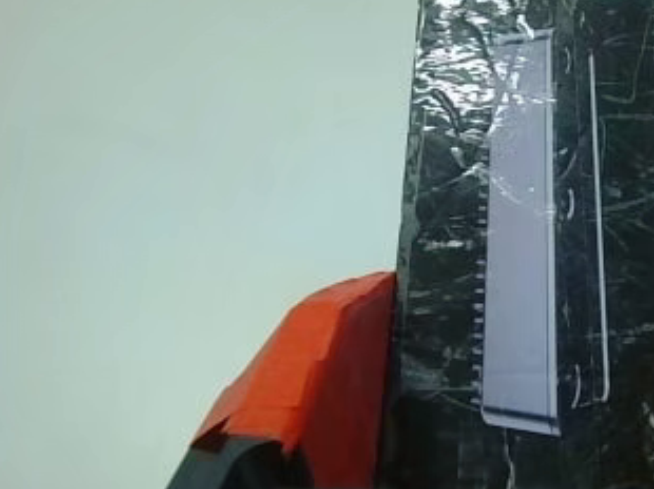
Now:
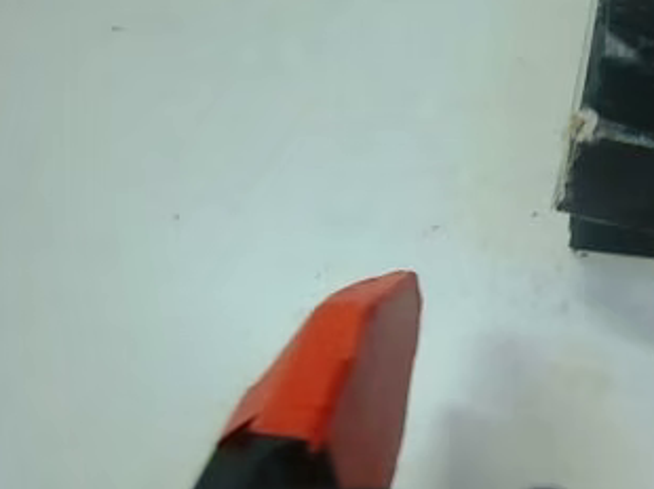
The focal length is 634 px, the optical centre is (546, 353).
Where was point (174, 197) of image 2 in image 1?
[171, 264]
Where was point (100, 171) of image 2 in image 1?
[115, 242]
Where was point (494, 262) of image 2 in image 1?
hidden
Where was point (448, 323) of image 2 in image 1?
hidden
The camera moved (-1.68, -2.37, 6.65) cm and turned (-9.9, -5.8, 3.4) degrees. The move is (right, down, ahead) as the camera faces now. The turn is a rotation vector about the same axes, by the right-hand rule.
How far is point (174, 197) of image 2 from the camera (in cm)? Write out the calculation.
Same point in image 1: (171, 264)
Lens distortion: small
Without the rotation = (171, 264) rotated by (9.9, 5.8, -3.4) degrees = (234, 177)
Parallax in x = 234 − 174 = 60 px
Pixels from centre = 234 − 546 = -312 px
Depth = (focal length × move right − pixels from centre × move ahead) / parallax = (634 × (-1.68) − (-312) × 6.65) / 60 = (-1065.12 − (-2074.8)) / 60 = 1009.68 / 60 = 16.8 cm
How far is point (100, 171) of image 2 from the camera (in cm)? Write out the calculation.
Same point in image 1: (115, 242)
Lens distortion: small
Without the rotation = (115, 242) rotated by (9.9, 5.8, -3.4) degrees = (179, 159)
Parallax in x = 179 − 100 = 79 px
Pixels from centre = 179 − 546 = -367 px
Depth = (focal length × move right − pixels from centre × move ahead) / parallax = (634 × (-1.68) − (-367) × 6.65) / 79 = (-1065.12 − (-2440.55)) / 79 = 1375.43 / 79 = 17.4 cm
